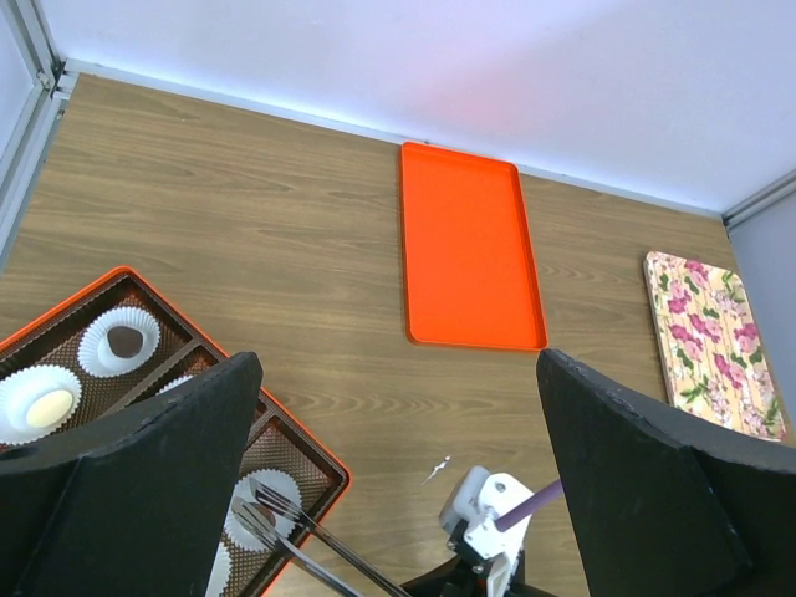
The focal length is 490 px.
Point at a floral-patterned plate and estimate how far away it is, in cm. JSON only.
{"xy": [717, 376], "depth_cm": 76.1}
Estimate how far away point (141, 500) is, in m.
0.082
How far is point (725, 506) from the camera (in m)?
0.064
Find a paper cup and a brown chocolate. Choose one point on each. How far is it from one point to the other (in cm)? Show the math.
Paper cup: pixel (97, 360), depth ≈ 47.1 cm
Brown chocolate: pixel (126, 341), depth ≈ 48.8 cm
Difference across the image ≈ 2.5 cm
Depth difference = 48.8 - 47.1 = 1.7 cm
Distance = √(difference across the image² + depth difference²) = √(2.5² + 1.7²) = 3.0 cm
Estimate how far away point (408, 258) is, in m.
0.662
